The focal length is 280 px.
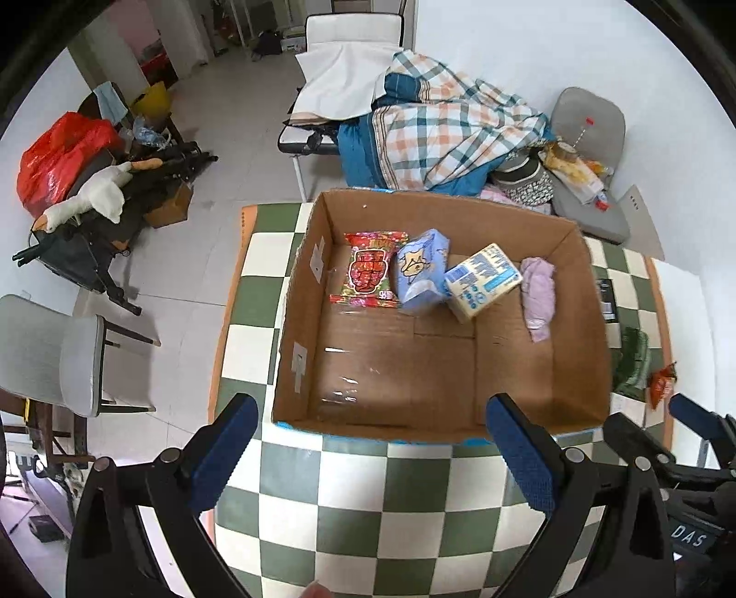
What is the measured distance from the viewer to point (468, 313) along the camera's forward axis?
30.3 cm

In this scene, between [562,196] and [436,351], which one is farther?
[562,196]

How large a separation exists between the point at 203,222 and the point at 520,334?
59.56 inches

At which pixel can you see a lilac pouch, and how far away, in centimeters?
(538, 292), 30.8 centimeters

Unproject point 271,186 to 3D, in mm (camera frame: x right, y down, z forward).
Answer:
(-520, -662, 1308)

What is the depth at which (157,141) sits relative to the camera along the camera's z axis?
3.480ft

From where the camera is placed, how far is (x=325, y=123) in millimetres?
824

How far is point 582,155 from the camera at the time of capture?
30.04 inches

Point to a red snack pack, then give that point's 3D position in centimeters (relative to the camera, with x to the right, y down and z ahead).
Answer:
(370, 272), at (0.0, -4.8, 33.0)

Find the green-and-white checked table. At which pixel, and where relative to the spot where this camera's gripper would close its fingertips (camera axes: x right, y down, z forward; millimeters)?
(368,514), offset (-3, 207, 146)

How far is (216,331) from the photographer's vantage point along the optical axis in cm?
107.4

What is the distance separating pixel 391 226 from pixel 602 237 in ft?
3.165

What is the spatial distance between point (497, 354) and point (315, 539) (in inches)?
12.98

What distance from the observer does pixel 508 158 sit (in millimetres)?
719

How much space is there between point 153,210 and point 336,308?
1531mm

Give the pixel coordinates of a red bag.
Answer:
(60, 156)

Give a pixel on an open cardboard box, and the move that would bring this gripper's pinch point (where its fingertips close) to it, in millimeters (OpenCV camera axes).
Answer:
(294, 294), offset (-71, -52, 129)

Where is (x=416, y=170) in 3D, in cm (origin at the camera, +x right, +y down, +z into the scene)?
(14.4, -44.4, 79.1)

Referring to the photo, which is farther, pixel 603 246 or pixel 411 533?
pixel 603 246

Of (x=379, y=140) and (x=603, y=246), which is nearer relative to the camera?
(x=603, y=246)

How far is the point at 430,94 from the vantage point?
0.693 meters

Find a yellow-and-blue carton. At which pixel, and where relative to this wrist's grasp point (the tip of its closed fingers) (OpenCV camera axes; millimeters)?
(483,280), offset (132, -72, 178)

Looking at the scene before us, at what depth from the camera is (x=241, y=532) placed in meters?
0.262
